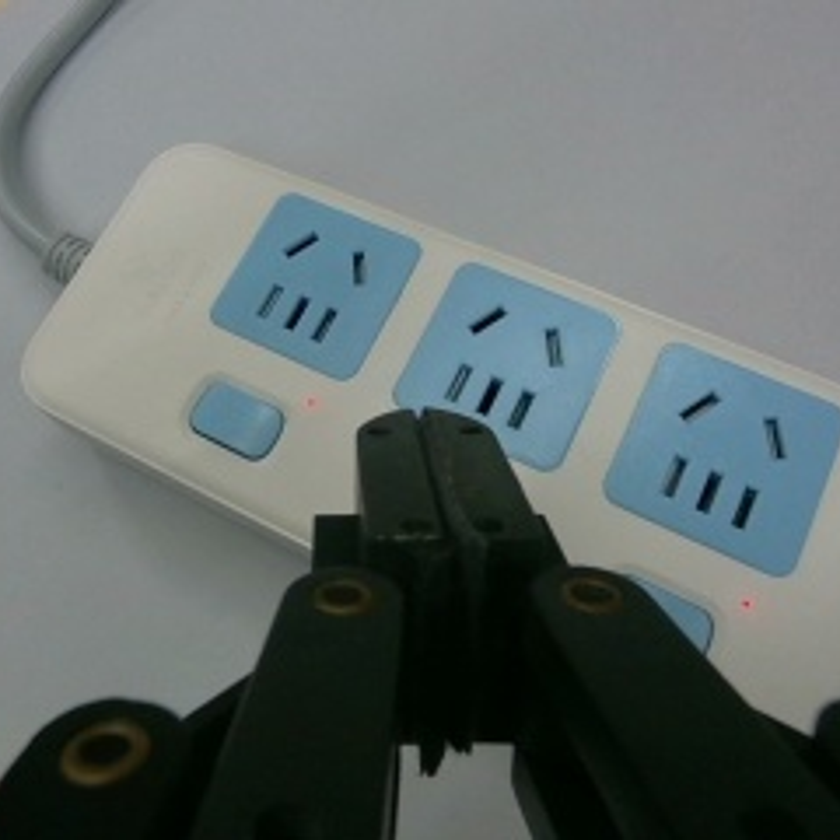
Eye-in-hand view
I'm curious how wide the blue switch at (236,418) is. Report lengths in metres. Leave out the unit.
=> 0.012
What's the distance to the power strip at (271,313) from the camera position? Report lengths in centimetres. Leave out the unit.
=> 15.3
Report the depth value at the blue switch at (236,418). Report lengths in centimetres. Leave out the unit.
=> 14.7
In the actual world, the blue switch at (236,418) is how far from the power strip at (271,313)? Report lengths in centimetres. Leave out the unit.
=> 2.3
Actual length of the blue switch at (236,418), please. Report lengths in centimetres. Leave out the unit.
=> 1.8
